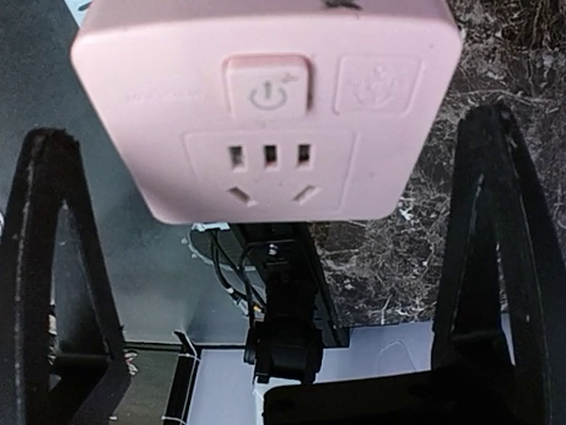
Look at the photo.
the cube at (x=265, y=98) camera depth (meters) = 0.063
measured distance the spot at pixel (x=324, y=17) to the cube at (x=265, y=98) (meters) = 0.016
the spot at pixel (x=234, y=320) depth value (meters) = 0.655
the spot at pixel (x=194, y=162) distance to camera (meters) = 0.080
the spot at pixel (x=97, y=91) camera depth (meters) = 0.062
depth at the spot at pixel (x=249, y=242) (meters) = 0.496
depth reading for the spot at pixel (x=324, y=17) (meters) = 0.054
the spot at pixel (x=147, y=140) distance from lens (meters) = 0.073
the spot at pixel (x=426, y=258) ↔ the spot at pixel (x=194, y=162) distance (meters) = 0.459
